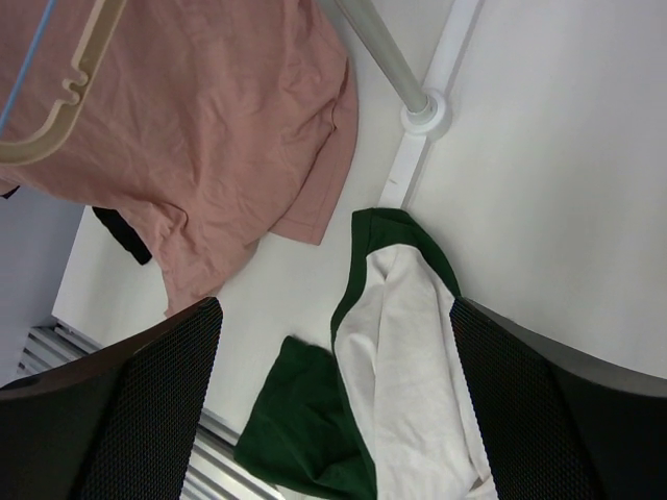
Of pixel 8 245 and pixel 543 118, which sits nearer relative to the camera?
pixel 543 118

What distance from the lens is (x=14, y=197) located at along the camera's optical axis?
682 mm

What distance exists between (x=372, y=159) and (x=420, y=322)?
0.221m

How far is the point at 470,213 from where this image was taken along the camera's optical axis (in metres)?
0.462

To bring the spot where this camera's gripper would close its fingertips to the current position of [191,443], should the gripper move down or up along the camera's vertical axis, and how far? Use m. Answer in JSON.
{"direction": "down", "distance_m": 0.037}

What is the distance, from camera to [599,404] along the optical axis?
2.56 inches

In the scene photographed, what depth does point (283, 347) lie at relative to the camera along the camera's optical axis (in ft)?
1.729

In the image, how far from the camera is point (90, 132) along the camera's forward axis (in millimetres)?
491

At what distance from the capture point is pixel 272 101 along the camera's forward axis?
542mm

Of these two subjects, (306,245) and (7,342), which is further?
(7,342)

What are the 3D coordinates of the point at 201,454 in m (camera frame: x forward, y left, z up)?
(0.571, 0.192, -0.283)

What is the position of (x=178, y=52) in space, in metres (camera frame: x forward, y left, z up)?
(0.479, 0.188, 0.239)

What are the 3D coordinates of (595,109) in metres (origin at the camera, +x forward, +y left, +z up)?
(0.422, -0.270, 0.151)

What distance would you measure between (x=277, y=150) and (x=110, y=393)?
500mm

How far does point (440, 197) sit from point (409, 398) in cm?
22.9

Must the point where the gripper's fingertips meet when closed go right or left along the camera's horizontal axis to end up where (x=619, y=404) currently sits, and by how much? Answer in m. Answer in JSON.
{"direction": "right", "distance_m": 0.044}

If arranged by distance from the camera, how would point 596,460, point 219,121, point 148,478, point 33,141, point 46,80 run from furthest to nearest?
point 219,121
point 46,80
point 33,141
point 148,478
point 596,460

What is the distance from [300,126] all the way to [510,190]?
270 mm

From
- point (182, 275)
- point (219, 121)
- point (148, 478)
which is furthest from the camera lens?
point (182, 275)

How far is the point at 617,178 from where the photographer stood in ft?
1.331

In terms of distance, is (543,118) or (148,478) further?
(543,118)

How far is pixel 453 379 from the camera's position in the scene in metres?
0.391

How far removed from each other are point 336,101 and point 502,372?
48.1 cm

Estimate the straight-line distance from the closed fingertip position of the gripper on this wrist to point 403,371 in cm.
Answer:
28.2

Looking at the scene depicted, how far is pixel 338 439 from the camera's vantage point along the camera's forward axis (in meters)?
0.433

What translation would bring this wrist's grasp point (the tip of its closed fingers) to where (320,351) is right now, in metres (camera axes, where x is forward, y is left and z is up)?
(0.362, 0.020, -0.102)

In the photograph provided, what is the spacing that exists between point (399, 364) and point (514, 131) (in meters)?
0.285
